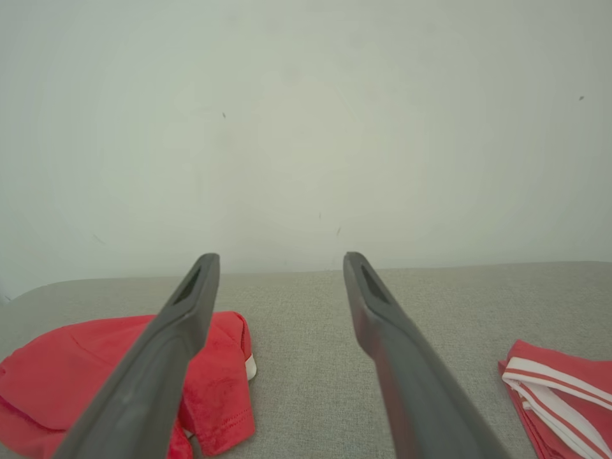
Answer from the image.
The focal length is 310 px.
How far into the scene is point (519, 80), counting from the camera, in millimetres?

464 mm.

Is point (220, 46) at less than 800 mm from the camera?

Yes.

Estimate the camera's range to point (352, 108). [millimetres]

513 mm.

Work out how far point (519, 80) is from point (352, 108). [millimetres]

245 mm.

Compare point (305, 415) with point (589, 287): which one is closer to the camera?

Point (305, 415).

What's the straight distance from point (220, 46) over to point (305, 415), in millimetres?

538 mm.

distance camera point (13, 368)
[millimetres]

284 mm.

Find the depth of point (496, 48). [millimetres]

454 mm.

